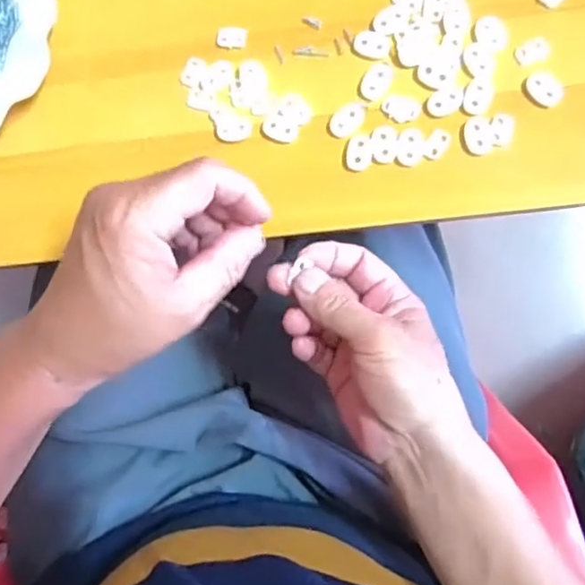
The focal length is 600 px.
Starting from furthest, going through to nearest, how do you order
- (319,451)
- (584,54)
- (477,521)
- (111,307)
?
(319,451)
(584,54)
(477,521)
(111,307)

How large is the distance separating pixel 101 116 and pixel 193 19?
0.090m

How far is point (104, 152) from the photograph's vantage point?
41.0 centimetres

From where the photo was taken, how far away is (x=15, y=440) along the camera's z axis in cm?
29.3

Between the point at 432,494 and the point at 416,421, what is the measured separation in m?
0.041

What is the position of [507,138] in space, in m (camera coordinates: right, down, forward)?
(0.133, -0.095, 0.366)

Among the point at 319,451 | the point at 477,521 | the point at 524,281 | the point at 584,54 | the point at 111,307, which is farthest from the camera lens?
the point at 524,281

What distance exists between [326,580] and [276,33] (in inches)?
13.09

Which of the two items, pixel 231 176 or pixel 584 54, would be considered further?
pixel 584 54

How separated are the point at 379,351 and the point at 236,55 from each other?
21.8 cm

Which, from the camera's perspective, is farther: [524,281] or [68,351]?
[524,281]

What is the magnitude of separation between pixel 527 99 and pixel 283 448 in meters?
0.284

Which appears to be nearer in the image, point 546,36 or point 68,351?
point 68,351

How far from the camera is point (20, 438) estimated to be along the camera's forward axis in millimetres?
293

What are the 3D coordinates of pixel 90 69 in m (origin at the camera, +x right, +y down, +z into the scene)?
(-0.141, -0.155, 0.416)

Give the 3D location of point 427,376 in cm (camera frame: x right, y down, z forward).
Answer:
(7.1, 4.4, 31.5)

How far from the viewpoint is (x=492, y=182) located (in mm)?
370

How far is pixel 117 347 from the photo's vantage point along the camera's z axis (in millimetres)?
286

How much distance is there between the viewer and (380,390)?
1.031 feet

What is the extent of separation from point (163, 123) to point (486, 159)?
0.211 meters

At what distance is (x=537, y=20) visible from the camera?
368 mm

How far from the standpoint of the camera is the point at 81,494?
1.497ft

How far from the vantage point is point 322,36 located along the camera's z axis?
1.269 ft
